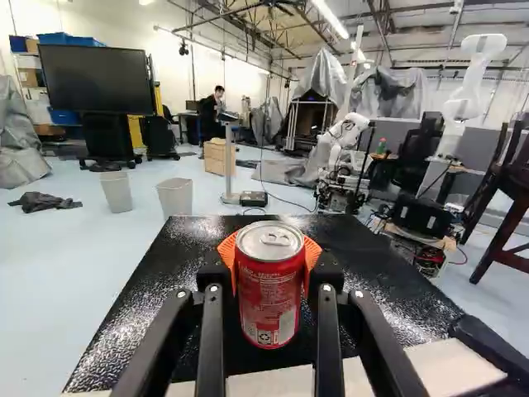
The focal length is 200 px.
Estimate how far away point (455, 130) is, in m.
1.35
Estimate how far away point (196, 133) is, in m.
6.54
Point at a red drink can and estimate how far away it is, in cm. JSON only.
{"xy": [269, 298], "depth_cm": 15.1}
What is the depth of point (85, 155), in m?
4.12
